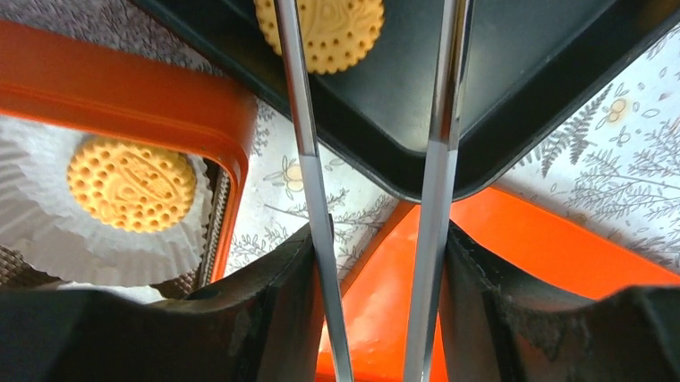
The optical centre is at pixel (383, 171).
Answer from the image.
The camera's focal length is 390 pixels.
**Question:** Tell me the x, y, z offset in centimetres from the gripper's fingertips to the round cookie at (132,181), along camera axes x forward, y left, z up.
**Answer:** [1.1, 10.4, 1.4]

